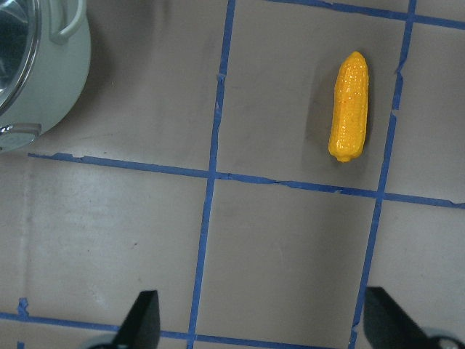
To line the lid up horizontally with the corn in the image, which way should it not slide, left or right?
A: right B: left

B

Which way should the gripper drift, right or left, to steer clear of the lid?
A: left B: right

B

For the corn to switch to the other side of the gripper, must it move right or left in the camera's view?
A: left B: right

A

